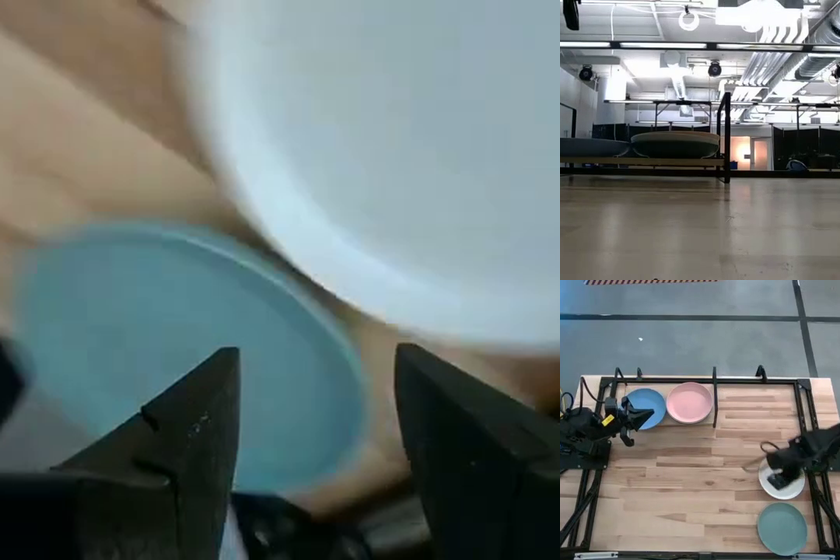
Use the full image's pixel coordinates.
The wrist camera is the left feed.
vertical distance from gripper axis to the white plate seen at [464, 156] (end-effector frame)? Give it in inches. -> Up 1.5 inches.
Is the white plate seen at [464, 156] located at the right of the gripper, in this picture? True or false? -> True.
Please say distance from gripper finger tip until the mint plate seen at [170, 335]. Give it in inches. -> 5.8 inches.
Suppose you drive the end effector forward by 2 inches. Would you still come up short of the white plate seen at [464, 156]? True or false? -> True.
